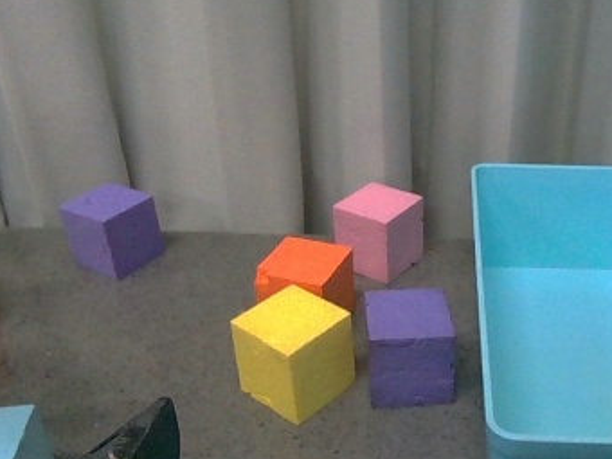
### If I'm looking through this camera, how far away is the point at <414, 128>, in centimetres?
Around 69.4 cm.

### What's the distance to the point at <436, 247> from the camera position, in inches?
Around 27.1 in.

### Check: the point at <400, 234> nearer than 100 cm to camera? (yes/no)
Yes.

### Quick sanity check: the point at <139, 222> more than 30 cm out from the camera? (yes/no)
Yes.

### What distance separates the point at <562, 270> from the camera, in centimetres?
Around 62.6 cm.

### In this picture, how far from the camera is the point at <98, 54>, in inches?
Around 27.1 in.

